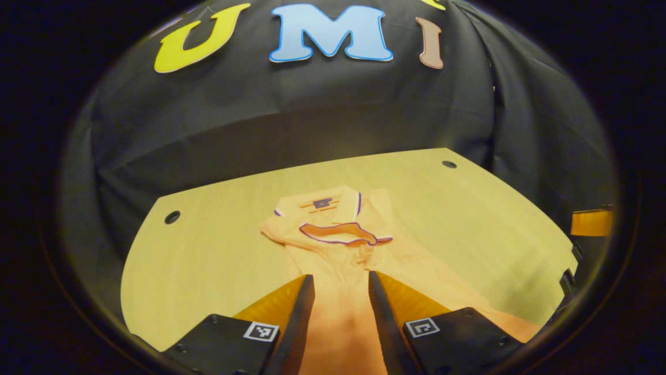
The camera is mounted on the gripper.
**Question:** Which object lies further away from the lens, the surface at (261, 121) or the surface at (204, 287)?
**Answer:** surface at (261, 121)

**Question:** is the surface at (190, 235) behind the surface at (291, 70) depth-wise
**Answer:** No.

**Question:** Of the two, the surface at (363, 214) and the surface at (325, 102), which is closest to the camera?
**Answer:** surface at (363, 214)

**Question:** Could you estimate how far the surface at (432, 131) is from the camera? (Unit: inches) Digits only.
**Answer:** 25.5

**Question:** From the surface at (261, 121), how far is the surface at (363, 214)? (Unit: inches) Digits only.
**Answer:** 16.0

